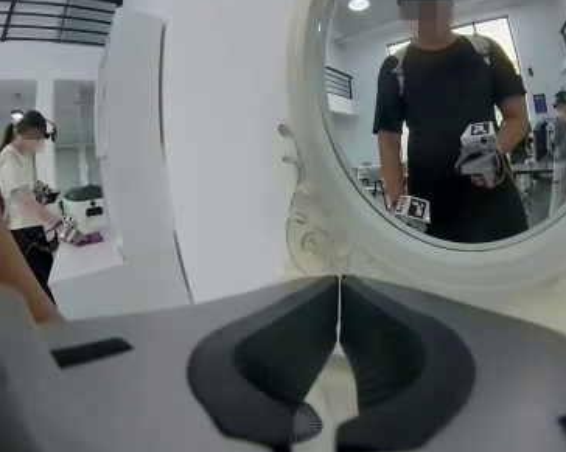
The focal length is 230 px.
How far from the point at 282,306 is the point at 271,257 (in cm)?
49.5

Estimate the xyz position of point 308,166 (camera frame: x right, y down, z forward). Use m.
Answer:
(0.042, -0.100, 0.394)

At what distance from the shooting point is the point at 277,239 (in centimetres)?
53.9

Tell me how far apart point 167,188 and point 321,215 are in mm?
952

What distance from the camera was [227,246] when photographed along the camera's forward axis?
75.8 centimetres

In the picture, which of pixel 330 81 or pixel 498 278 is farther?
pixel 330 81

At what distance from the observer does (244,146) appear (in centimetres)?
54.1

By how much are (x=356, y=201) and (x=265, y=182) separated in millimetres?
224

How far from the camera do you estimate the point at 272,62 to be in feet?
1.307

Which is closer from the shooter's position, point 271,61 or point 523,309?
point 523,309

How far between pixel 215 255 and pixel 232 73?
1.946ft

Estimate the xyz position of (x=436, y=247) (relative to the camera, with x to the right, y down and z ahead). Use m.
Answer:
(0.213, 0.041, 0.295)

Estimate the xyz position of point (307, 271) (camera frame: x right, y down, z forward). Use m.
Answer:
(0.045, 0.089, 0.473)

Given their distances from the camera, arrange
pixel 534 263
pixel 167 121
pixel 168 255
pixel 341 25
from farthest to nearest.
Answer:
pixel 168 255 > pixel 167 121 > pixel 341 25 > pixel 534 263

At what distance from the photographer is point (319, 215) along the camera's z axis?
411mm

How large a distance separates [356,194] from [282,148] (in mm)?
171

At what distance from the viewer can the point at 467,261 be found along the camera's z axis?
0.254 metres

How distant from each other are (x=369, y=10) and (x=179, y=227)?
43.25 inches

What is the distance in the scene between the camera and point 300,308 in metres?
0.089

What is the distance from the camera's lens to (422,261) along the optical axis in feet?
0.974

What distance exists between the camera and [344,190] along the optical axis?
0.364 m

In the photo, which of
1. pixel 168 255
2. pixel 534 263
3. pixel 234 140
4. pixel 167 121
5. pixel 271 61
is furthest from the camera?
pixel 168 255

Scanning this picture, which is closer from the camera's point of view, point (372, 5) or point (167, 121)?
point (372, 5)
